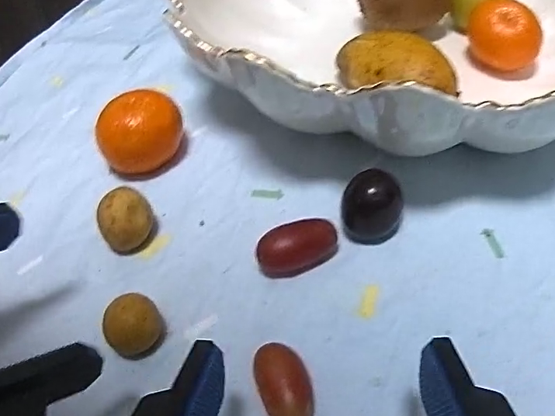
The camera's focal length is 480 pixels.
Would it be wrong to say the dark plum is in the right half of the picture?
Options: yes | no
no
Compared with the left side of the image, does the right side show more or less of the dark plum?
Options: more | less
more
